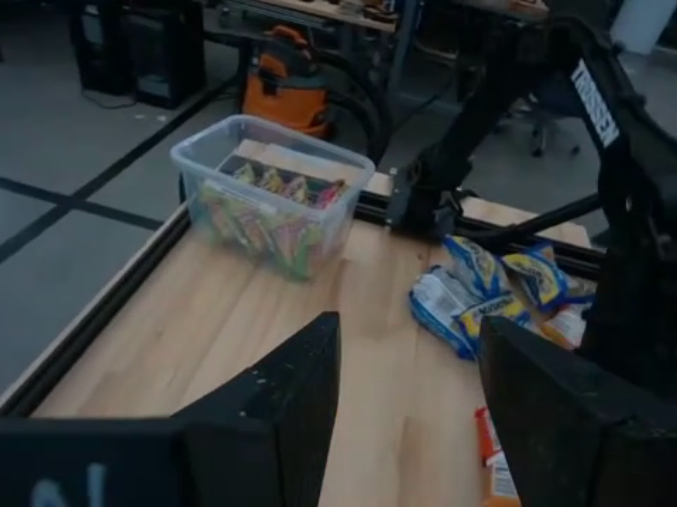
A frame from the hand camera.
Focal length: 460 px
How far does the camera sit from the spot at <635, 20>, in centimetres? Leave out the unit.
465.2

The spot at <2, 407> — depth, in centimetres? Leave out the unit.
47.6

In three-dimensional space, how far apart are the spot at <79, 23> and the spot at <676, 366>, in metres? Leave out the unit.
3.449

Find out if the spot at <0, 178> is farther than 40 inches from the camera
yes

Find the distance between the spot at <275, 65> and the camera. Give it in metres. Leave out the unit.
2.483

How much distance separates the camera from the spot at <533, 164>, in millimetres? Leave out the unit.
3125

